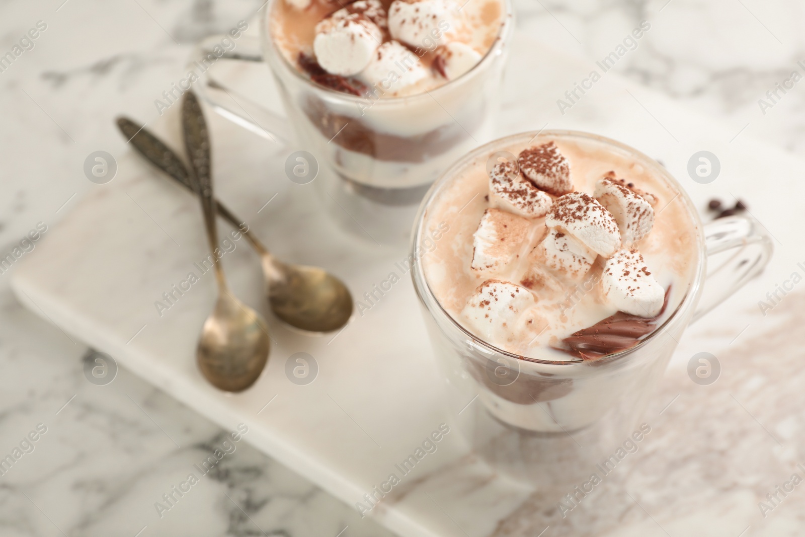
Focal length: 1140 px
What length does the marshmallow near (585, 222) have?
approx. 0.022 m

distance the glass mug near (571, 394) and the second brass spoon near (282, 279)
approx. 0.137 m

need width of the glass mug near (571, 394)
approx. 0.099 m

